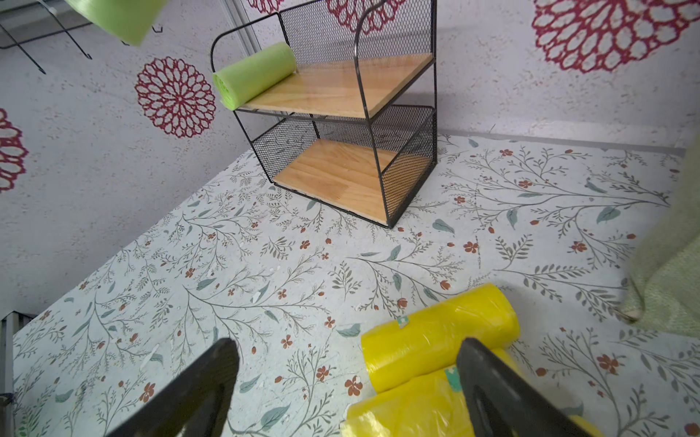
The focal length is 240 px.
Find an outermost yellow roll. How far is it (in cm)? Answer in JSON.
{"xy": [409, 346], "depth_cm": 21.2}
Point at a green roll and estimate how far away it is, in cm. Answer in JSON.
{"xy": [246, 78], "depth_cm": 38.4}
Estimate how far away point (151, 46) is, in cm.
54.9
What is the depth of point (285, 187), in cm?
51.8
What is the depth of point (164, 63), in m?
0.576
